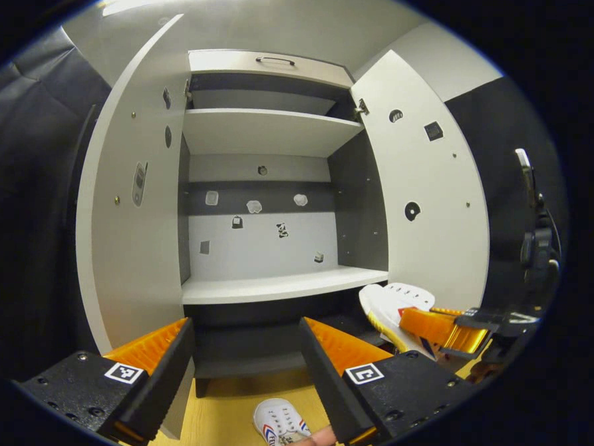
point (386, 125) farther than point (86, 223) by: 35.7 centimeters
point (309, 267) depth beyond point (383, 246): 17.5 centimeters
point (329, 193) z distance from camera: 72.8 centimeters
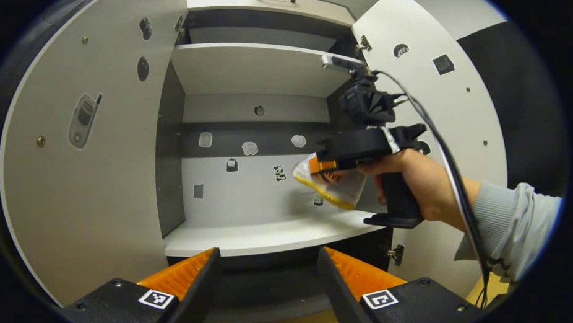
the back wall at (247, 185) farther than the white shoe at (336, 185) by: 25.1 centimeters
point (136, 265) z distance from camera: 14.6 centimeters
